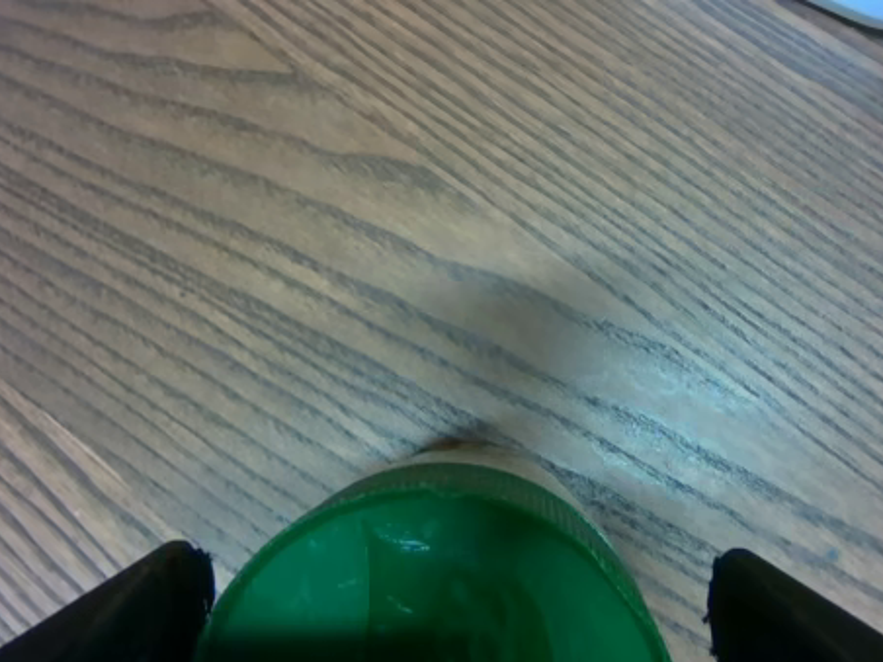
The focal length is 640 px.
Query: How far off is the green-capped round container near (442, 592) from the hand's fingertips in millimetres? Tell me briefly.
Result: Measured at the fingertips, my distance to the green-capped round container near (442, 592) is 19 millimetres.
